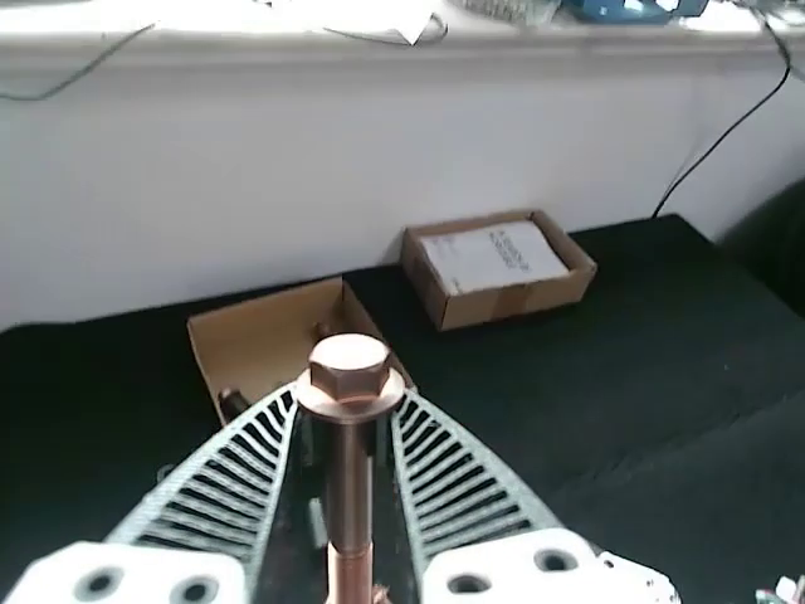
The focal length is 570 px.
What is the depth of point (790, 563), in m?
0.448
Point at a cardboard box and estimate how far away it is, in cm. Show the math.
Position in the image: (496, 302)
Opposite edges: (413, 281), (581, 249)
Span in the image = sqrt((581 - 413)^2 + (281 - 249)^2) = 171 px
Physical span: about 18.9 cm
Distance = focal length * physical span / span in the image = 570 * 18.9 / 171 = 63.0 cm
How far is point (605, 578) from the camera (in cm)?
7.2
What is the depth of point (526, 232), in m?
0.652
